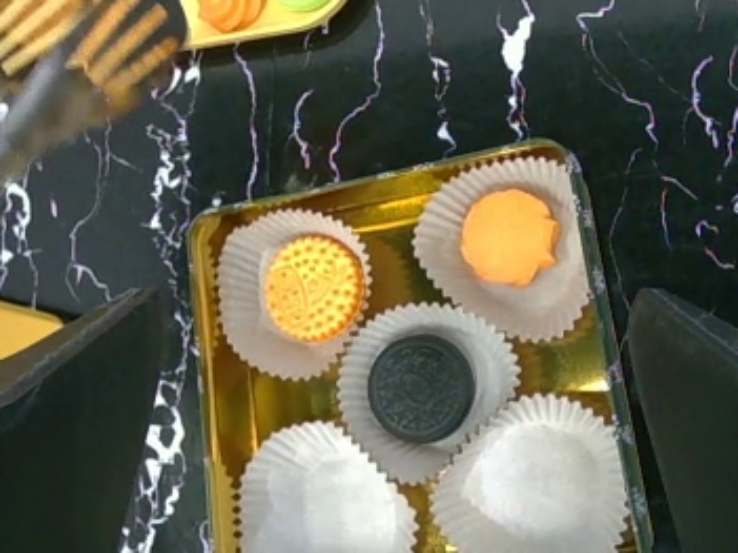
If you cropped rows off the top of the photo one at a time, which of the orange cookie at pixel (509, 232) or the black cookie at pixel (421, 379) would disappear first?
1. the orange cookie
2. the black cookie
1
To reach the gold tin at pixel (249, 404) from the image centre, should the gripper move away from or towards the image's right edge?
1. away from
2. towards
1
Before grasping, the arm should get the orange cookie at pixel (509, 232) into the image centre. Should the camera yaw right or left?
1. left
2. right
2
